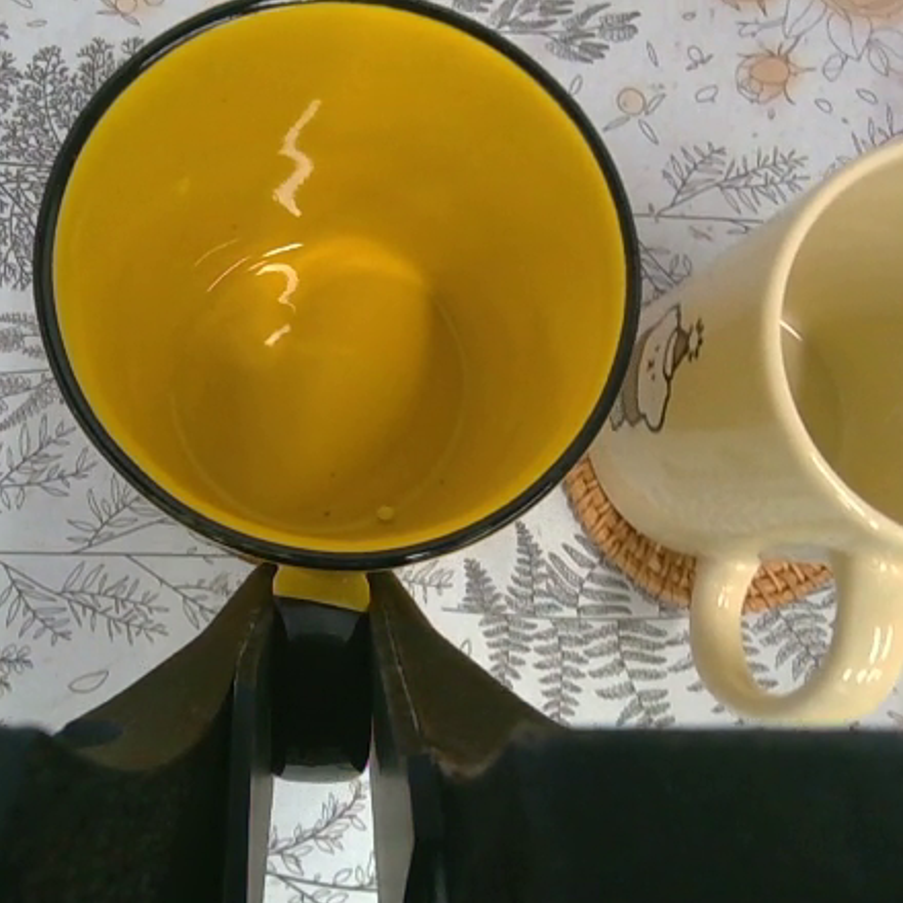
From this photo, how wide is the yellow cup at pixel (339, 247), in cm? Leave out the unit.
8.9
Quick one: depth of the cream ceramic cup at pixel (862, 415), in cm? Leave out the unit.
22.0
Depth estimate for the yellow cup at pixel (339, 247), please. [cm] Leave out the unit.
17.6
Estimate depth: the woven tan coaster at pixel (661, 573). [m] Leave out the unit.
0.233
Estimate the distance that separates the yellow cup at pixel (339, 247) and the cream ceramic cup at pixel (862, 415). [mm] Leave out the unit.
156
